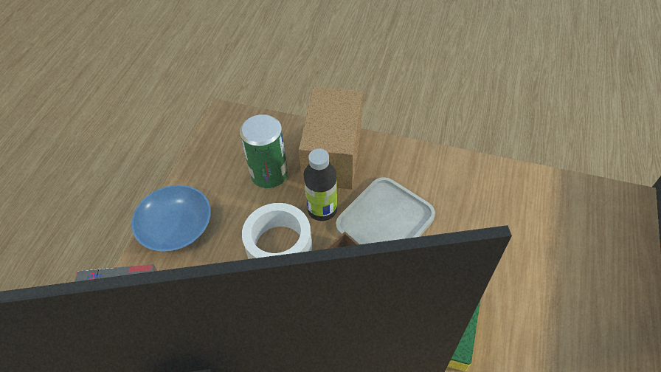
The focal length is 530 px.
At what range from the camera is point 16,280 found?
71.38 inches

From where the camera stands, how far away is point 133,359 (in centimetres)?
42.0

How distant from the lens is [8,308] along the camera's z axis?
1.066 feet

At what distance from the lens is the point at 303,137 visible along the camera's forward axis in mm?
855

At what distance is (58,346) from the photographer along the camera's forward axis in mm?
380

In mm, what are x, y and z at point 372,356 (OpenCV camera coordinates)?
(39, 158, 492)

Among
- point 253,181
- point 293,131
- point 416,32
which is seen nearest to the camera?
point 253,181

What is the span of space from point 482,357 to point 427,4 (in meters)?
2.266

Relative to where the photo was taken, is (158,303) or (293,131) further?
(293,131)

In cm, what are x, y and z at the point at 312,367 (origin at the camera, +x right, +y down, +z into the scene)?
(-1.7, 17.1, 49.6)

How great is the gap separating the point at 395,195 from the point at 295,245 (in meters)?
0.206

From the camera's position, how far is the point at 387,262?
0.343 meters

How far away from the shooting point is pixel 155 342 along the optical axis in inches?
15.68

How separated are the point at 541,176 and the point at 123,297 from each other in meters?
0.771

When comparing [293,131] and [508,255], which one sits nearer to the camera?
[508,255]

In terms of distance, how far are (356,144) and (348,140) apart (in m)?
0.057

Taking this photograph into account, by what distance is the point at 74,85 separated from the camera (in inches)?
93.79

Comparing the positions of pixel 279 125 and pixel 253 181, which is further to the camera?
pixel 253 181

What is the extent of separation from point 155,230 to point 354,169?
13.67 inches

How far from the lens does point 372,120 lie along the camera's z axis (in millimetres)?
2209

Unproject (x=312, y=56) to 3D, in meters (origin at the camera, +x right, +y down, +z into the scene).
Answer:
(-0.084, -0.602, 2.456)

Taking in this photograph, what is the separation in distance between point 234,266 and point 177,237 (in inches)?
22.19

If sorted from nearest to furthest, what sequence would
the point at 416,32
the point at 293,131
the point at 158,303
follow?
1. the point at 158,303
2. the point at 293,131
3. the point at 416,32
